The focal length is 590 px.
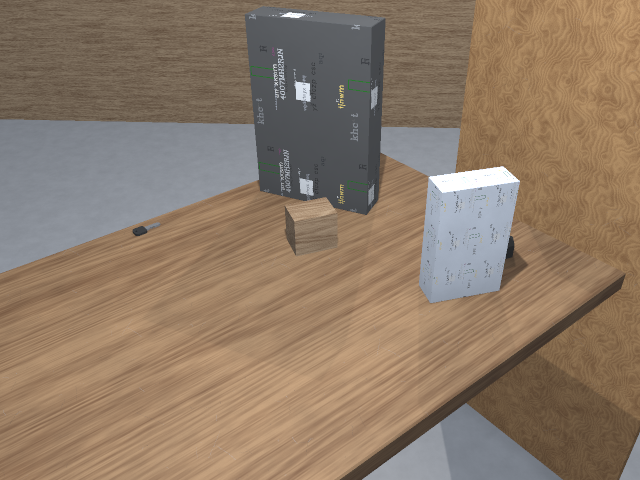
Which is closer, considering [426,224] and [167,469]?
[167,469]

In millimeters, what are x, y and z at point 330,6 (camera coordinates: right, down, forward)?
(54, -1192, 3030)

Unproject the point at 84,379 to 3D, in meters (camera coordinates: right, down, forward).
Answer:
(-0.262, 0.155, 0.659)

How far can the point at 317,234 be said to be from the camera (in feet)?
2.748

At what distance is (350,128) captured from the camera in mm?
865

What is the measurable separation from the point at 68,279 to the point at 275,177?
353mm

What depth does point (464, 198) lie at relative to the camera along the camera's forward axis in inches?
26.60

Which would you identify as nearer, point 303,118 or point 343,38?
point 343,38

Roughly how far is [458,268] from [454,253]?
0.026 m

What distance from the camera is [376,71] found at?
0.827 metres

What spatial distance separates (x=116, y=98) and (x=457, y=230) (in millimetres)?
3145

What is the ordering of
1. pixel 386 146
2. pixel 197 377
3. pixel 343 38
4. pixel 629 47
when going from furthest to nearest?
pixel 386 146 > pixel 629 47 > pixel 343 38 > pixel 197 377

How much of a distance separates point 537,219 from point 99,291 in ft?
2.983

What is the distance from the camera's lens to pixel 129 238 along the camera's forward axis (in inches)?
35.16

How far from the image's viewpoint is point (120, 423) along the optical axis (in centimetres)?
60.8

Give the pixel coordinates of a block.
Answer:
[311, 226]

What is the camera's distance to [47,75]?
3.391 meters

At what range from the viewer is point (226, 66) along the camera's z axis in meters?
3.259
